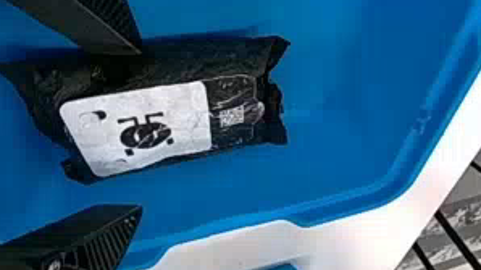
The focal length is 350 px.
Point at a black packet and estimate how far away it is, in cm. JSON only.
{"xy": [175, 104], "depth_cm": 17.9}
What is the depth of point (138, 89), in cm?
16.8
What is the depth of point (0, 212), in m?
0.179
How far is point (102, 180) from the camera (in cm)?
19.5
